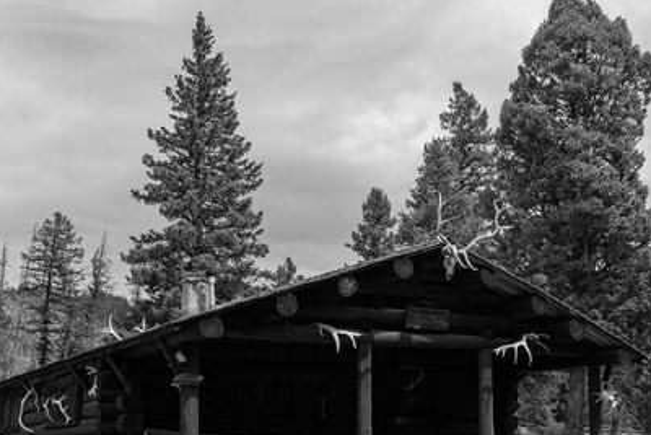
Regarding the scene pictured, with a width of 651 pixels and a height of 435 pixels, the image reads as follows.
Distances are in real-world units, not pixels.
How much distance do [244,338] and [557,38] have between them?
21.9 metres

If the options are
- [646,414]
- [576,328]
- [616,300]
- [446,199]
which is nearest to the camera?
[576,328]

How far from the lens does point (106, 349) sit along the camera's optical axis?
15878 mm

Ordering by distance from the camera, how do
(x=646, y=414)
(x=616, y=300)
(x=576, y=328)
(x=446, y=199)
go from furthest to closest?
1. (x=646, y=414)
2. (x=446, y=199)
3. (x=616, y=300)
4. (x=576, y=328)

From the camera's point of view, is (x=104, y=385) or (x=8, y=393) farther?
(x=8, y=393)

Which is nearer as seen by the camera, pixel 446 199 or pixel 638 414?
pixel 446 199

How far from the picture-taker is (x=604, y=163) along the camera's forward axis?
30.8 m

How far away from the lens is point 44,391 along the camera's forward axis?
70.9ft

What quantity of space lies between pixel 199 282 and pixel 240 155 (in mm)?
23276

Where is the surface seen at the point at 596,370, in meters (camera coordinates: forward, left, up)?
(17.91, -5.51, -3.10)

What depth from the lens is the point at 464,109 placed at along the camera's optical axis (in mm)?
44047

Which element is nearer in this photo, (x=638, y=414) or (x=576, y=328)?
(x=576, y=328)

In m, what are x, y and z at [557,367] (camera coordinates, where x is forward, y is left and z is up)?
(19.20, -5.04, -3.24)

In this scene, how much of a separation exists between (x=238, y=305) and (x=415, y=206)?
2828 cm

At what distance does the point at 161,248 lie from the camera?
4125cm

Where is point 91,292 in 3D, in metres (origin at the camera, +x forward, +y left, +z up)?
(74.61, 18.88, -6.14)

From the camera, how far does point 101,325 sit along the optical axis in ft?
247

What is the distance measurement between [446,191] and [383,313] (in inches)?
1017

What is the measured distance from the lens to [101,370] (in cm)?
1697

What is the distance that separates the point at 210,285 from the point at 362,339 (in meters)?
6.49

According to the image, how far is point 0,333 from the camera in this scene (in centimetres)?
5750

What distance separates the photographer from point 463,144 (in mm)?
43832

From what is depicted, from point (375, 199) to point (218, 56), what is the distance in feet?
34.7
